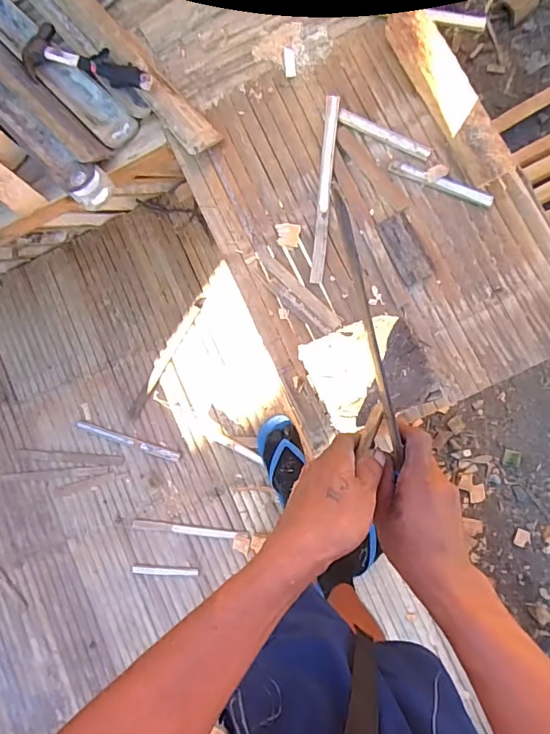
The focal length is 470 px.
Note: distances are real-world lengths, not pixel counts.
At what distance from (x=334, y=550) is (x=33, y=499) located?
1195 millimetres

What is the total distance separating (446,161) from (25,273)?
1.176 metres

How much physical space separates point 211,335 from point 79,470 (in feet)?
1.689

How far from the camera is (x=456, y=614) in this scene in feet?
1.148

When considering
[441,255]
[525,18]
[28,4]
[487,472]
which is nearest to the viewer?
[441,255]

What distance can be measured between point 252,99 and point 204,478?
2.900ft

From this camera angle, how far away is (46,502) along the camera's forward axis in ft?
4.151

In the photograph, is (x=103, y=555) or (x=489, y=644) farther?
(x=103, y=555)

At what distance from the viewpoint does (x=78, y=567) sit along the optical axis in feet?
4.094

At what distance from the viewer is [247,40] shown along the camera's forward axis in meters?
0.841

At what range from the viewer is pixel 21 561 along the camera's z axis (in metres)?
1.269

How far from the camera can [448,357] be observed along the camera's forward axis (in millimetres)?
739

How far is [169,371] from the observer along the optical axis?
1.263 meters

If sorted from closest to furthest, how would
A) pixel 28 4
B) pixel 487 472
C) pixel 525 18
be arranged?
pixel 28 4 → pixel 487 472 → pixel 525 18

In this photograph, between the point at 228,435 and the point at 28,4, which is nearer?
the point at 28,4

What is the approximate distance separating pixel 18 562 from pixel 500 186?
1.438m

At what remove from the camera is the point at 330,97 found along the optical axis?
0.787 m

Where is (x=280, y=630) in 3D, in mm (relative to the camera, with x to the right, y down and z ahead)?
(6, 312, 555)

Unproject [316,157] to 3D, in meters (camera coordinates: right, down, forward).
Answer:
(0.070, -0.358, 0.799)

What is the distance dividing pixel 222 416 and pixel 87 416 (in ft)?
1.261

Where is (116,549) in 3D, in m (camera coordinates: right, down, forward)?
(-0.423, 0.485, 1.244)

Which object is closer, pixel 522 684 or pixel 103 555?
pixel 522 684

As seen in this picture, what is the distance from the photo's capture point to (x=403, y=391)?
1.498 feet
